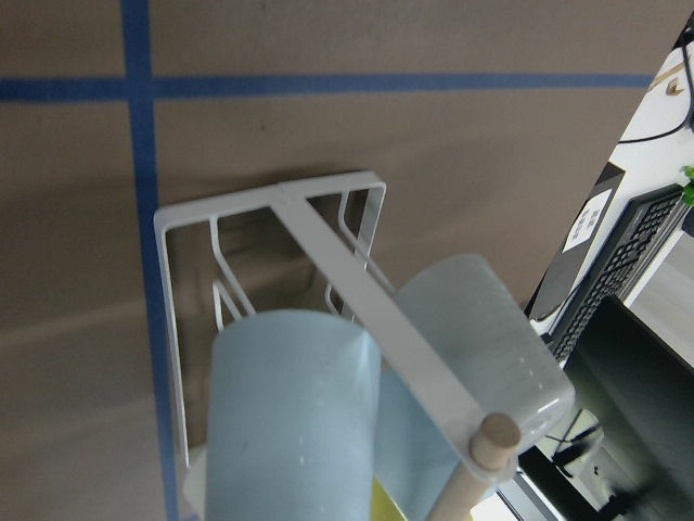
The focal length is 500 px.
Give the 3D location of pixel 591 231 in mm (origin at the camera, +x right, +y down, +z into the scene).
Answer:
(304, -34, 626)

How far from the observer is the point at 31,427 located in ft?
0.886

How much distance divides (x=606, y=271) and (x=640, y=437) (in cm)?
31.1

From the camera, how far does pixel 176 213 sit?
24.2 centimetres

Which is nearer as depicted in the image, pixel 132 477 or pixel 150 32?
pixel 150 32

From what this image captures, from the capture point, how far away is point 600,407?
0.678 meters

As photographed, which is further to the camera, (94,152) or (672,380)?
(672,380)

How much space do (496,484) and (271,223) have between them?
0.575 feet

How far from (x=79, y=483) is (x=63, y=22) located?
266 mm

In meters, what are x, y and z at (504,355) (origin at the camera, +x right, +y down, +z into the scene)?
(0.075, 0.047, 0.242)

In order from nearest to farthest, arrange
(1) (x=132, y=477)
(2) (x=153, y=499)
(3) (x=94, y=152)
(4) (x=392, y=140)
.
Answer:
(3) (x=94, y=152), (4) (x=392, y=140), (1) (x=132, y=477), (2) (x=153, y=499)

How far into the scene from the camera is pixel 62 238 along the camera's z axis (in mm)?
227

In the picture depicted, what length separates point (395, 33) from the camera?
0.875 feet

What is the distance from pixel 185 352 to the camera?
0.302m

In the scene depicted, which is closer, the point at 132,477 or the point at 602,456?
the point at 132,477

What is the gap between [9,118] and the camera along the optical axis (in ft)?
0.628

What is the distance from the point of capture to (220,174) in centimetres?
25.4

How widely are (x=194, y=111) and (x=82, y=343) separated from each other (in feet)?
0.441

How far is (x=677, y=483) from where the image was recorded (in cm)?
60.3

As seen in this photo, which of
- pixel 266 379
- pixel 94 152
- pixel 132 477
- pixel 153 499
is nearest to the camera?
pixel 266 379

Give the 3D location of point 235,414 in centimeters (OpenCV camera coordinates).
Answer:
(-4.1, 5.7, 18.4)

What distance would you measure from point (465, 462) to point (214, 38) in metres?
0.201

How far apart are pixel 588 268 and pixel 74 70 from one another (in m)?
0.826
